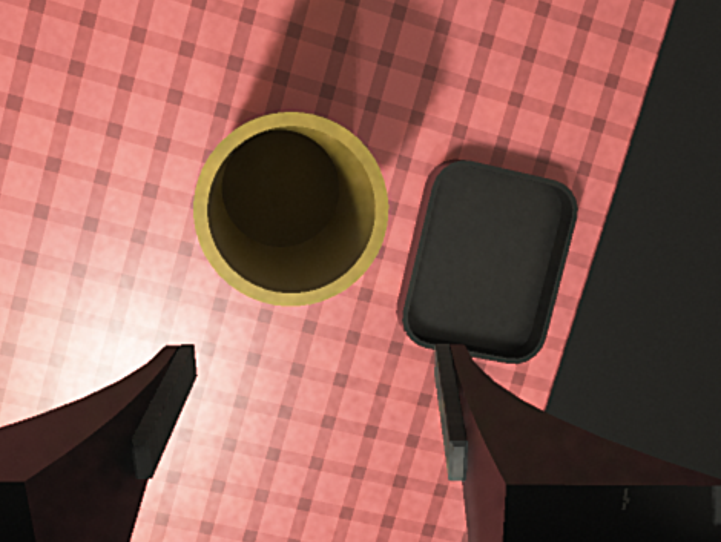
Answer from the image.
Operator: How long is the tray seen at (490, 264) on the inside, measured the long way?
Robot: 3 inches
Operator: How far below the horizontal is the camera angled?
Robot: 77 degrees
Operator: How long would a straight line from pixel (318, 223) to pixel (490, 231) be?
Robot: 3 inches
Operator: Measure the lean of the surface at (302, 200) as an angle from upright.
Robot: 90 degrees
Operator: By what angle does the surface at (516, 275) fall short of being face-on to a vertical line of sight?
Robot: 0 degrees
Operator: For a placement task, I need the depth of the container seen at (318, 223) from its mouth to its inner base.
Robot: 4 inches
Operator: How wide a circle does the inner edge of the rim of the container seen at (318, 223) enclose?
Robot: 2 inches
